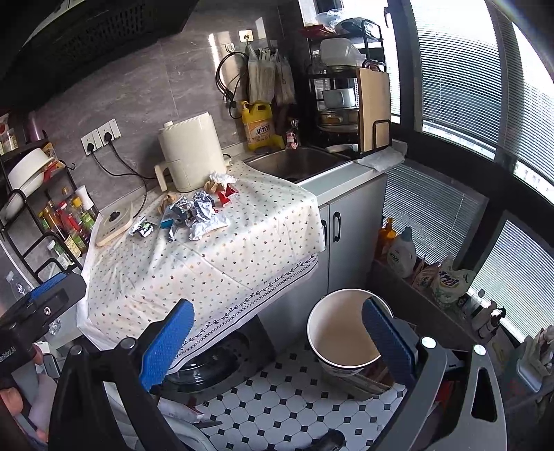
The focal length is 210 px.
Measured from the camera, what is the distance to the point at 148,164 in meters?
0.761

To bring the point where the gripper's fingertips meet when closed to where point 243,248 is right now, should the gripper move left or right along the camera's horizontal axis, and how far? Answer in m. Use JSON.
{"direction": "left", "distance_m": 0.080}

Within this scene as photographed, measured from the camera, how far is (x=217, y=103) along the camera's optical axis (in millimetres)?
785

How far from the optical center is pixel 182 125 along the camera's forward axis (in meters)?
0.565

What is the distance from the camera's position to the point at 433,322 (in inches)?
31.26

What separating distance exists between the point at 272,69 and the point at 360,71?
450 millimetres

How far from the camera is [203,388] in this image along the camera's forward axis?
28.56 inches

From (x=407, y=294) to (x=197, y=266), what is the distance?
0.986m

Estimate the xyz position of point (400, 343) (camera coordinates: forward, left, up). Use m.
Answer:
(0.067, -0.049, -0.042)

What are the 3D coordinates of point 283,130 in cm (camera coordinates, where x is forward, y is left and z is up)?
(96.5, -3.4, 53.4)

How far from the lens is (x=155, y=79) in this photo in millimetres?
583

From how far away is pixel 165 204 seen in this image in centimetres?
62.0

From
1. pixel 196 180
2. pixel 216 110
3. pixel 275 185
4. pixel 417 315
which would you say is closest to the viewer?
pixel 275 185

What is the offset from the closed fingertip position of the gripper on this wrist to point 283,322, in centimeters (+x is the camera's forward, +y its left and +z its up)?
(71.6, -2.5, -31.5)

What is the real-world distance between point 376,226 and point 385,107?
50.8 centimetres

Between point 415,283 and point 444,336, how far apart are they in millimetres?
352

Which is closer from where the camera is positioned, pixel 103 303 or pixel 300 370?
pixel 103 303

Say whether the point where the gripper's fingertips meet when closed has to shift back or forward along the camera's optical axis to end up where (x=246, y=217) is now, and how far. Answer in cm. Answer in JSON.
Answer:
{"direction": "forward", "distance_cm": 40.2}

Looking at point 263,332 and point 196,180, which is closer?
point 196,180

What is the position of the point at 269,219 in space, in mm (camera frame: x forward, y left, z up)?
(509, 18, 45)

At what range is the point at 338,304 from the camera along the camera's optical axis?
2.011ft

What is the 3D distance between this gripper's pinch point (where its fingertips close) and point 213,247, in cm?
36.5

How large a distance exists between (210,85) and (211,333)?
970mm

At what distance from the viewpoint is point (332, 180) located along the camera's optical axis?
2.019 feet

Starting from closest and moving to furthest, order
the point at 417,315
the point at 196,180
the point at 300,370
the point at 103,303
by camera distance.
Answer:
the point at 103,303 → the point at 196,180 → the point at 417,315 → the point at 300,370

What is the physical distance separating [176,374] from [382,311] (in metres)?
0.897

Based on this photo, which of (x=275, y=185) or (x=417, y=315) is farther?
(x=417, y=315)
